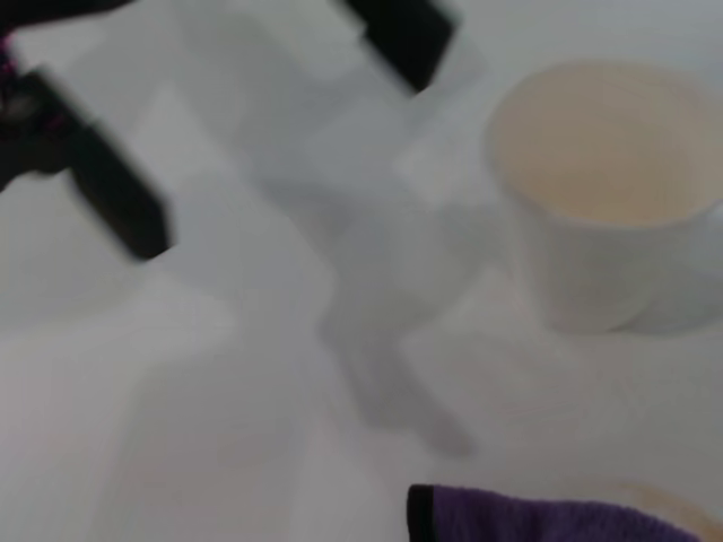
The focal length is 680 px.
Q1. depth from camera for point <319, 253>
A rough figure will do.
A1. ~0.31 m

Q2. What depth does the camera see point <168, 79> at? A rough figure will do.
A2. ~0.39 m

Q3. Which one's further back, point <618, 295> or point <498, 53>?
A3. point <498, 53>

Q4. Please compare point <22, 363> and point <253, 500> and say which is nearer to the camera.
A4. point <253, 500>

Q5. Could you estimate how far point <193, 390> is from the camera? A rough figure will do.
A5. ~0.28 m

Q6. Give the 3D distance separating point <22, 363> and point <253, 500>. A rough figure will do.
A6. ~0.12 m

